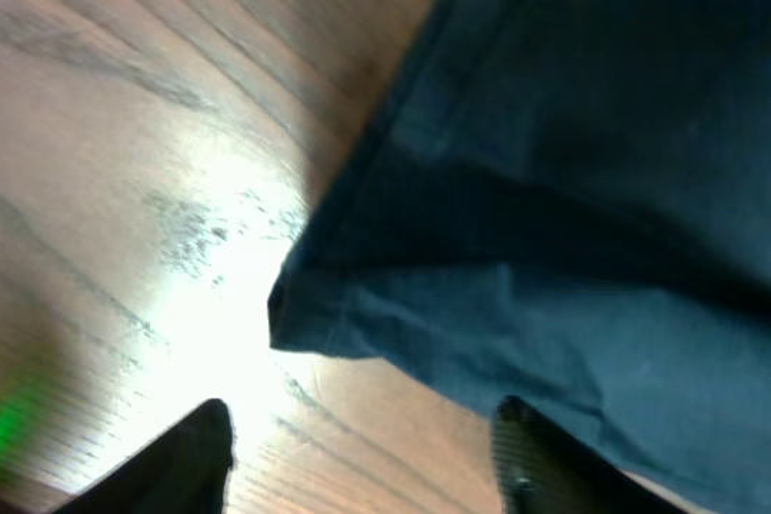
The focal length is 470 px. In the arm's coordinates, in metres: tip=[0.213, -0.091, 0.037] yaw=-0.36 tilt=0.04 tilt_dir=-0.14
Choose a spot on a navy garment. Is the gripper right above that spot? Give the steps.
Navy garment: pixel (554, 250)
Going straight down, the gripper lands at: (355, 301)
Offset right in the image ≈ 0.057 m
Offset up in the image ≈ 0.015 m
Image right, in the arm's axes = (cos(yaw), sin(yaw)) = (cos(-0.36), sin(-0.36)) = (0.936, -0.352)
Image up, in the arm's axes = (-sin(yaw), cos(yaw)) = (0.352, 0.936)
Move = offset right × image right + offset up × image up = 0.057 × (0.936, -0.352) + 0.015 × (0.352, 0.936) = (0.059, -0.006) m
Target = tip + move = (0.213, -0.091) + (0.059, -0.006) = (0.272, -0.097) m
Length of the move = √(0.059² + (-0.006)²) = 0.059 m
Lined up (within 0.02 m)? 0.059 ≥ 0.02, so no
